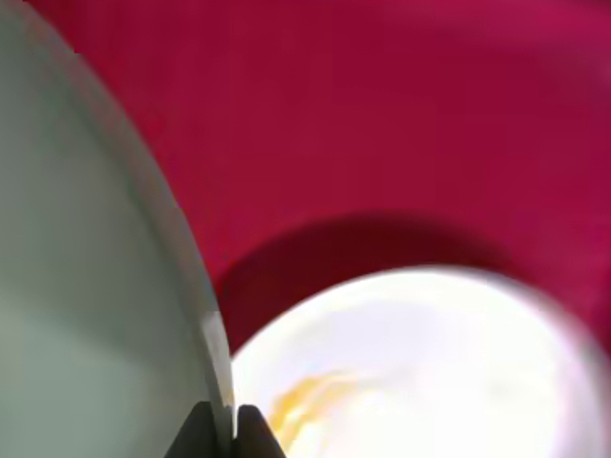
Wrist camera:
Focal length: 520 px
| the white plate near <439, 386> distance from viewpoint (mm) | 231 |
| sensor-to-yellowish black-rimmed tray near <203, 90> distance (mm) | Yellowish black-rimmed tray not found |
| the spot at <120, 57> → the spot at <360, 76> length (mm) | 91 |
| viewer distance to the spot at <606, 34> (mm) | 225 |
